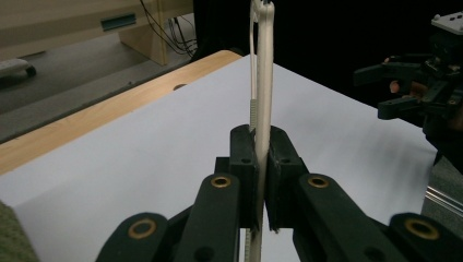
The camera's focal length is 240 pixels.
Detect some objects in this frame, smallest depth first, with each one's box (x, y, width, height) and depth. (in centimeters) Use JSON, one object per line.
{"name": "wooden desk", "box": [0, 50, 241, 126], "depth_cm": 39.3}
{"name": "wooden desk", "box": [0, 0, 193, 66], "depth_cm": 108.1}

